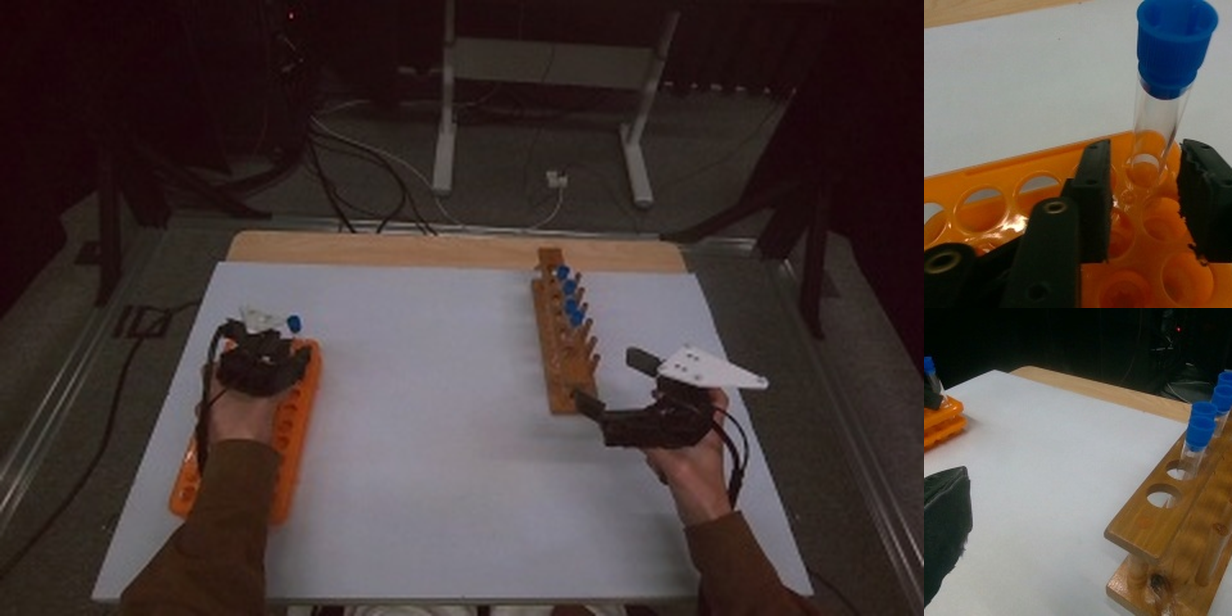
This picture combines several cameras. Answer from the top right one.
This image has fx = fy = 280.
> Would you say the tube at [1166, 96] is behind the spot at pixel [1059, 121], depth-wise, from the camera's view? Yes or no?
no
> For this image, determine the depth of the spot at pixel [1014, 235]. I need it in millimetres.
101 mm
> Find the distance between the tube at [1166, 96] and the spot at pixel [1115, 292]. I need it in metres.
0.069 m
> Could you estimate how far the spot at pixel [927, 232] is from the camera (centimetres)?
12.2 cm
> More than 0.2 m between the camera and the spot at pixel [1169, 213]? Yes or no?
no
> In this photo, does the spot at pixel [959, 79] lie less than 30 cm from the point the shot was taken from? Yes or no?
yes
